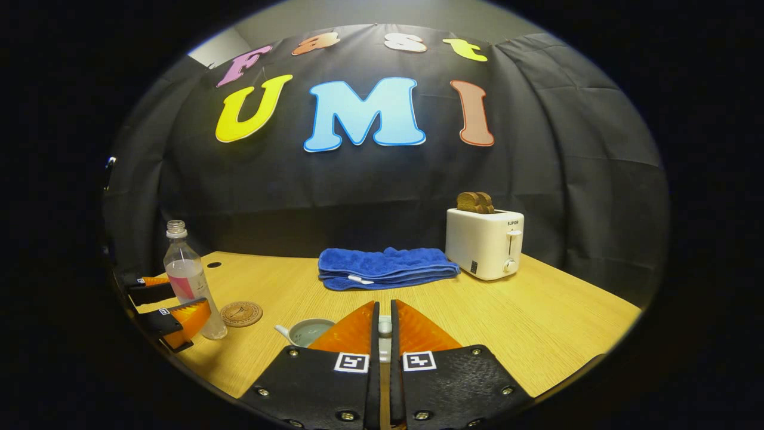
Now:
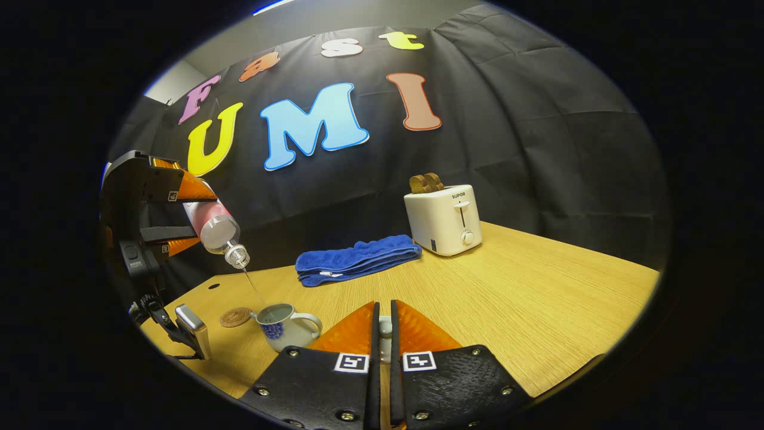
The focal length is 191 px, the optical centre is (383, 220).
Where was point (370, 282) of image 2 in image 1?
[405, 295]
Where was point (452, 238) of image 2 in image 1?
[496, 264]
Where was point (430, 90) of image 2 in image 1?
[488, 105]
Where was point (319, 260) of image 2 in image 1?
[346, 260]
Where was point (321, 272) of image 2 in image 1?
[349, 276]
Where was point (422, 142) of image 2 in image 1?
[472, 157]
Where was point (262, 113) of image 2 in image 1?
[313, 90]
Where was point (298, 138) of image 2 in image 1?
[348, 124]
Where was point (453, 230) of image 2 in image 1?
[498, 256]
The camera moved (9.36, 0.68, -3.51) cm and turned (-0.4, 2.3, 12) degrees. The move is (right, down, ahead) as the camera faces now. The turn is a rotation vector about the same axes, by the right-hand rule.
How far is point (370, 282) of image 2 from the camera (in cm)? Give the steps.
Same point in image 1: (405, 295)
Lens distortion: too large to triangulate
Depth by eye: about 39.3 cm
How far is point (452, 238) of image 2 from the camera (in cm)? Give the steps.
Same point in image 1: (496, 264)
Lens distortion: too large to triangulate
Depth by eye: about 39.7 cm
